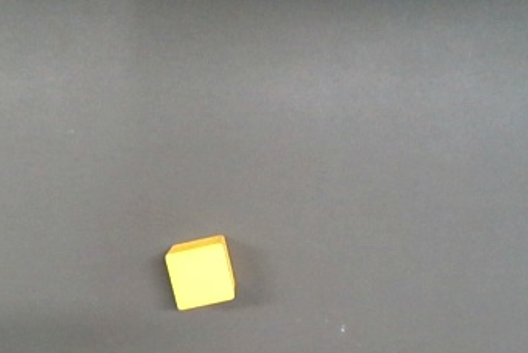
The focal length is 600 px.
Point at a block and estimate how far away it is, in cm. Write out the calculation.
Pixel: (202, 272)
Edges: (169, 280), (234, 265)
Size in the image = sqrt((234 - 169)^2 + (280 - 265)^2) = 67 px
True size: about 5.7 cm
Depth = focal length * true size / size in the image = 600 * 5.7 / 67 = 51.0 cm
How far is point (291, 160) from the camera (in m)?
0.540
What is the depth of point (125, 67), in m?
0.532
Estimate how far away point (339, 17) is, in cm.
51.5
